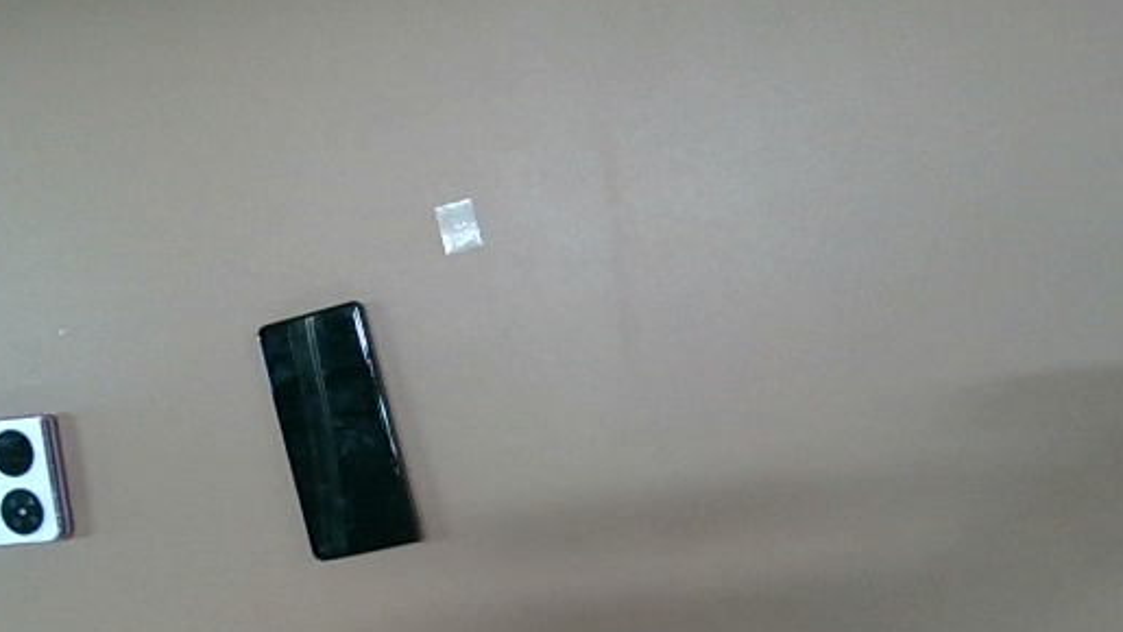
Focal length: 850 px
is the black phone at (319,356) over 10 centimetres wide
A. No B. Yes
A
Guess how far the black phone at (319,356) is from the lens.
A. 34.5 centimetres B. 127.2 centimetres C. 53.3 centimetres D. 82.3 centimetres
C
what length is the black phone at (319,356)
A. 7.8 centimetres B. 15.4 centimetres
B
